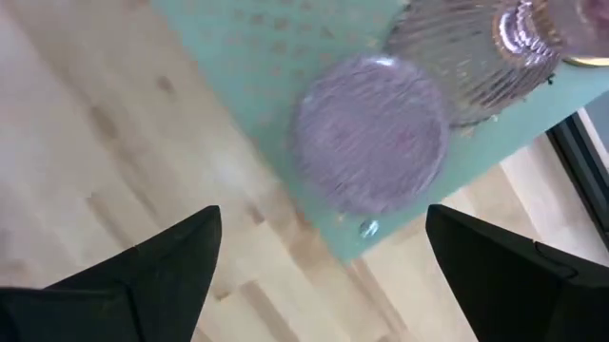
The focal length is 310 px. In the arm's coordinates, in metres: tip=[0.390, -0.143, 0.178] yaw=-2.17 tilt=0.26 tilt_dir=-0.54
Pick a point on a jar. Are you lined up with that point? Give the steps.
Jar: at (371, 133)
Going straight down, the gripper lands at: (329, 212)
Error right in the picture: about 0.015 m
Error up in the picture: about 0.032 m
Picture right, in the arm's axes = (cos(yaw), sin(yaw)) = (cos(-2.17), sin(-2.17)) = (-0.564, -0.826)
Picture up, in the arm's axes = (-sin(yaw), cos(yaw)) = (0.826, -0.564)
Move = error right * picture right + error up * picture up = 0.015 * (-0.564, -0.826) + 0.032 * (0.826, -0.564) = (0.018, -0.030) m
New position = tip + move = (0.390, -0.143) + (0.018, -0.030) = (0.408, -0.173) m
Length of the move = sqrt(0.018^2 + (-0.030)^2) = 0.035 m
Lined up (within 0.02 m)? 0.035 >= 0.02, so no
